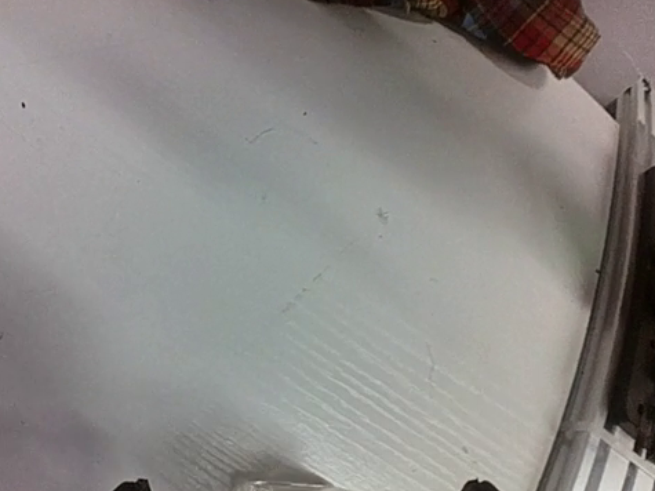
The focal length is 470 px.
Prompt: What distance separates pixel (145, 199) from the camera, in millimetres?
Response: 171

Prompt: i need the depth for pixel (111, 6)
(in millimetres)
Response: 199

Prompt: Checking: how far is pixel (203, 141) from pixel (39, 447), in millimetres?
Response: 134

Prompt: how far is it pixel (145, 199) to pixel (596, 475)
(in millimetres)
Response: 238

Prompt: what is distance of pixel (203, 141) to the camera
(in millimetres)
Response: 189

Prompt: Of pixel (353, 59) and pixel (39, 447), which is a longer way from the camera?
Response: pixel (353, 59)

